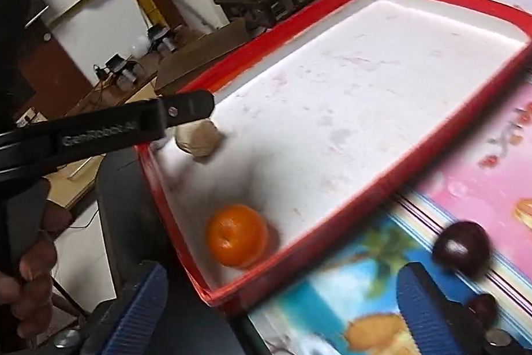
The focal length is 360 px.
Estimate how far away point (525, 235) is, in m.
0.147
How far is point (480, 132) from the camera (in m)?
0.197
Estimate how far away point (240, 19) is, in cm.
125.1
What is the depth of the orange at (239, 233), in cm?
19.7
